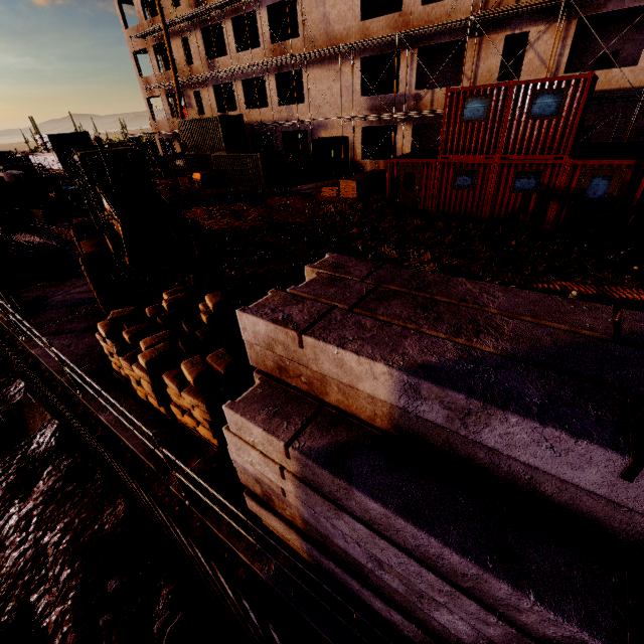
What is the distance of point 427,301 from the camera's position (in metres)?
3.26

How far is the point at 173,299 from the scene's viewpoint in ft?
24.3

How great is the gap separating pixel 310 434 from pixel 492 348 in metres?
1.71

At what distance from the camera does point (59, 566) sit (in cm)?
968

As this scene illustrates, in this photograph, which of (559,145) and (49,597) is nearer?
(49,597)

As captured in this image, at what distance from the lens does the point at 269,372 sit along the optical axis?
363cm

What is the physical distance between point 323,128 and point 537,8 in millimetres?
14400

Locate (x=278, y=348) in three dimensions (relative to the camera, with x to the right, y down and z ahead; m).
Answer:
(-0.44, 0.27, 3.25)

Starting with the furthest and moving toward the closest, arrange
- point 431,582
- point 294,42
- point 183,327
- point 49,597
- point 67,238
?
1. point 294,42
2. point 67,238
3. point 49,597
4. point 183,327
5. point 431,582

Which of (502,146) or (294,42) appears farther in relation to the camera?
(294,42)

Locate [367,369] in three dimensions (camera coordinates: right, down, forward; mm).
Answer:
(371, 388, 2611)

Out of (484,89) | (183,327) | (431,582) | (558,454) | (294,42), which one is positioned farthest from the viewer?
(294,42)

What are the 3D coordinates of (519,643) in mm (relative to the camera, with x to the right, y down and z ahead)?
(1264, 2055, 2059)

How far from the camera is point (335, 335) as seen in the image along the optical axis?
2873 mm

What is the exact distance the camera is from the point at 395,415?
2.70 m

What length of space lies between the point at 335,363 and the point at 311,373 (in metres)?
0.42

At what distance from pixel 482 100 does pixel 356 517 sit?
51.8 ft

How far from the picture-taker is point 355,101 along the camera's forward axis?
23.3 meters

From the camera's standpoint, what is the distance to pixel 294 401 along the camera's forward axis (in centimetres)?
326

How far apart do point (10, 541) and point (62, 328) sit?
8012 mm

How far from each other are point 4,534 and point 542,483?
16636 millimetres

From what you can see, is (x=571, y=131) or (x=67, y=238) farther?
(x=67, y=238)

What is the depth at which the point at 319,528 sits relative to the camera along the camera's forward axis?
324cm
